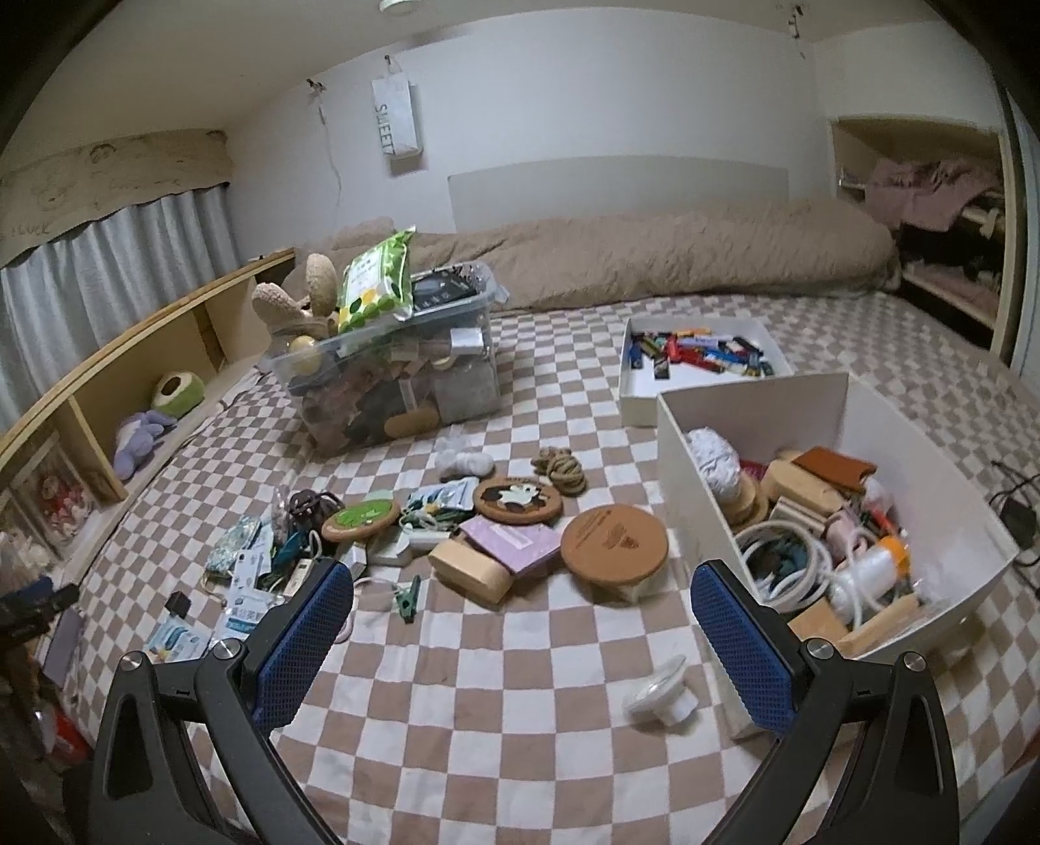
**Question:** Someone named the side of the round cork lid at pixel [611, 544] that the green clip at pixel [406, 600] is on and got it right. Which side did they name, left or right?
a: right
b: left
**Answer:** b

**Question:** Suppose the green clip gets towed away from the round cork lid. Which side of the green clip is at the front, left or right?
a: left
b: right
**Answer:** a

